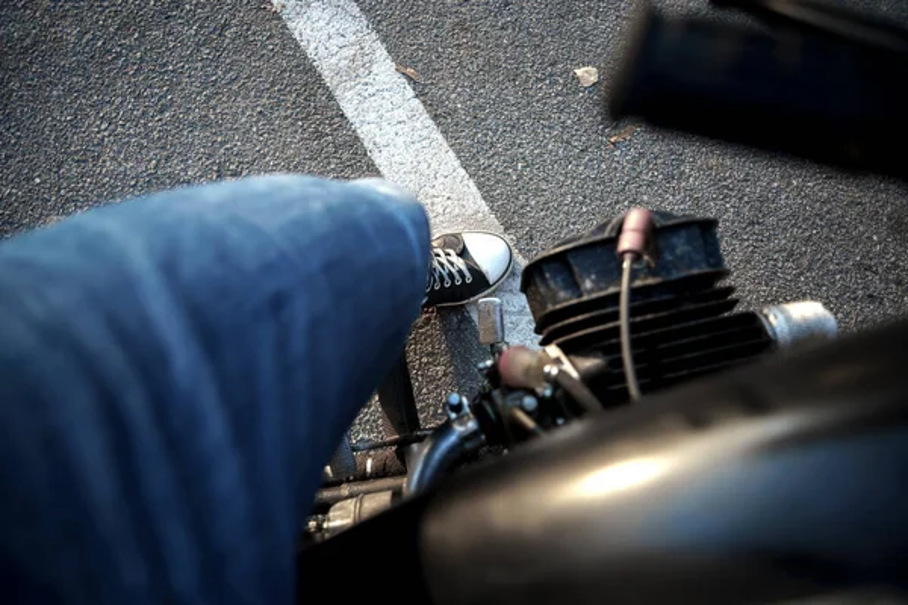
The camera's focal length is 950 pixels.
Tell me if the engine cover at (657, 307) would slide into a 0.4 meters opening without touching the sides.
Yes

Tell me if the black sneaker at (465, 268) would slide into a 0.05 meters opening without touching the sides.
No

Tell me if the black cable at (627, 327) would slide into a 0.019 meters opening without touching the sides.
Yes

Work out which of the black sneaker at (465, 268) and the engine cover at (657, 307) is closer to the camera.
The engine cover

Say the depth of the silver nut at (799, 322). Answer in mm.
About 866 millimeters

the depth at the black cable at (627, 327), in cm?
About 79.8 centimeters

